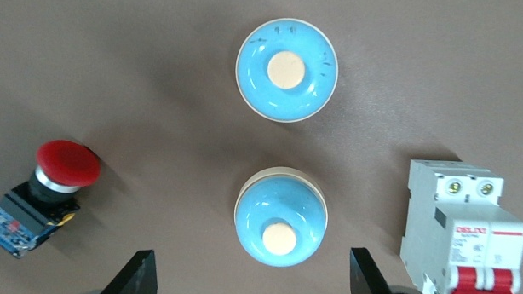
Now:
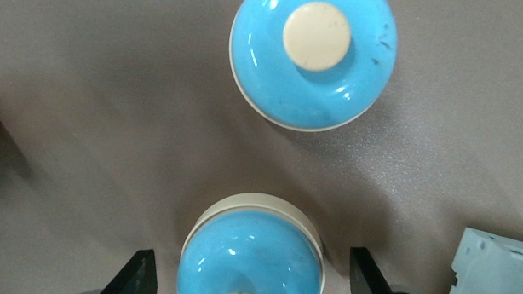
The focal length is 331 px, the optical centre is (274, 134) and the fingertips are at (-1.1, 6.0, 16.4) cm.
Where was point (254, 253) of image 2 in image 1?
[279, 200]
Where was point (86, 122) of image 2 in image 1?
[155, 145]
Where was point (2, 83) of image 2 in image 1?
[96, 132]
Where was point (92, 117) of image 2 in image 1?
[159, 141]
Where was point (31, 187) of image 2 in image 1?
[127, 195]
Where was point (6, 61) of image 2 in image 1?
[97, 118]
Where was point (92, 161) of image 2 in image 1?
[163, 170]
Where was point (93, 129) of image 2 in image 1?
[160, 149]
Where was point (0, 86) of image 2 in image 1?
[96, 135]
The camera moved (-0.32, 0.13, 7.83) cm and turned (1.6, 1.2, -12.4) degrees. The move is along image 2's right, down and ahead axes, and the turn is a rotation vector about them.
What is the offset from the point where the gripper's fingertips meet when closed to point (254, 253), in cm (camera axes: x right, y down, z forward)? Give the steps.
In image 1: (279, 200)
Lens distortion: small
Without the rotation = (279, 200) rotated by (-1.6, -1.2, 12.4) degrees = (257, 208)
Shift in y = 208 - 253 = -45 px
Pixels from centre = 208 - 134 = 74 px
Depth = (focal length · move down - pixels from centre · move ahead) / shift = (331 · 0.13 - 74 · 7.83) / (-45) = (43.03 - 579.42) / (-45) = -536.39 / (-45) = 11.9 cm
Right of the camera = (x - centre x) · depth / focal length = (254 - 274) · 11.9 / 331 = -0.7 cm
Down from the camera = (y - centre y) · depth / focal length = (253 - 134) · 11.9 / 331 = 4.3 cm
From the fingertips = (right, down, depth) - fingertips = (-0.7, 4.3, 11.9) - (-1.1, 6.0, 16.4) = (0.4, -1.7, -4.5) cm
Between the fingers? no
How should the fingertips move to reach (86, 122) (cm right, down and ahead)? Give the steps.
In image 1: (155, 145)
Lens distortion: small
Without the rotation = (155, 145) rotated by (-1.6, -1.2, 12.4) degrees = (147, 128)
Shift in x = 147 - 86 = 61 px
Pixels from centre = 147 - 274 = -127 px
Depth = (focal length · move right - pixels from centre · move ahead) / shift = (331 · (-0.32) - (-127) · 7.83) / 61 = (-105.92 - (-994.41)) / 61 = 888.49 / 61 = 14.6 cm
Right of the camera = (x - centre x) · depth / focal length = (86 - 274) · 14.6 / 331 = -8.3 cm
Down from the camera = (y - centre y) · depth / focal length = (122 - 134) · 14.6 / 331 = -0.5 cm
From the fingertips = (right, down, depth) - fingertips = (-8.3, -0.5, 14.6) - (-1.1, 6.0, 16.4) = (-7.2, -6.5, -1.8) cm
Between the fingers? no
